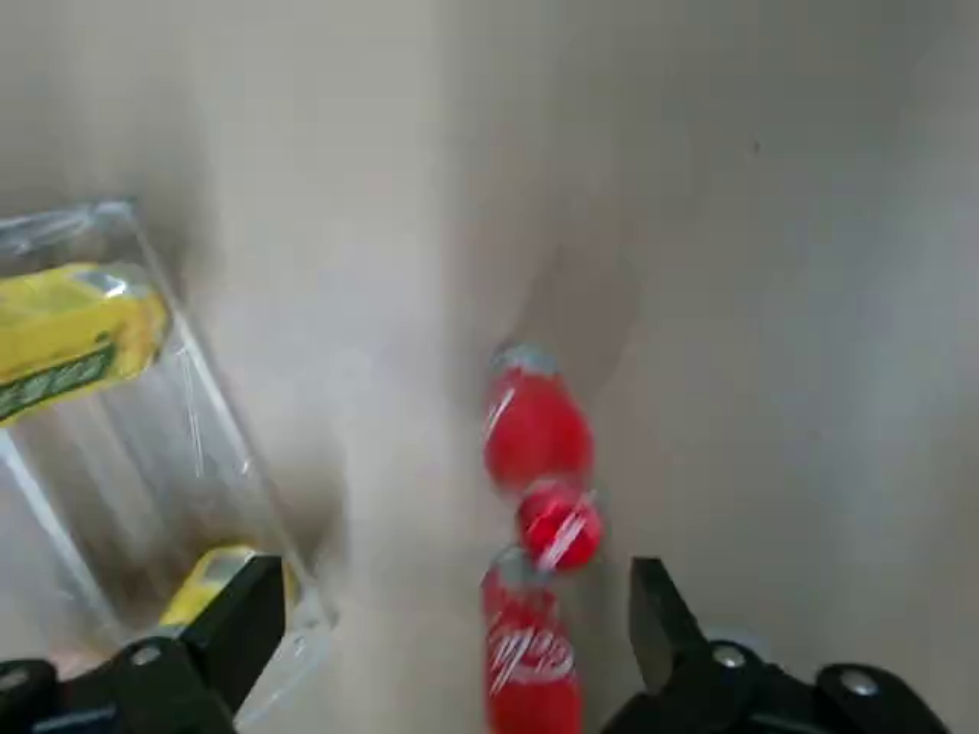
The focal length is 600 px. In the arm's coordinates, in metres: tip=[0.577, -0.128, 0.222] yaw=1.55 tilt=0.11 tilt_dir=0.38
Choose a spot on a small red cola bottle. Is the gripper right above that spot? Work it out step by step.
Small red cola bottle: pixel (531, 679)
Spot straight below the gripper: (469, 375)
Error right in the image ≈ 0.030 m
Error up in the image ≈ -0.134 m
Image right, in the arm's axes = (cos(yaw), sin(yaw)) = (cos(1.55), sin(1.55)) = (0.021, 1.000)
Image up, in the arm's axes = (-sin(yaw), cos(yaw)) = (-1.000, 0.021)
Move = error right · image right + error up · image up = 0.030 · (0.021, 1.000) + (-0.134) · (-1.000, 0.021) = (0.135, 0.027) m
Goal = tip + move = (0.577, -0.128) + (0.135, 0.027) = (0.712, -0.101) m
Distance to move = √(0.135² + 0.027²) = 0.138 m
Lined up (within 0.02 m)? 0.138 ≥ 0.02, so no
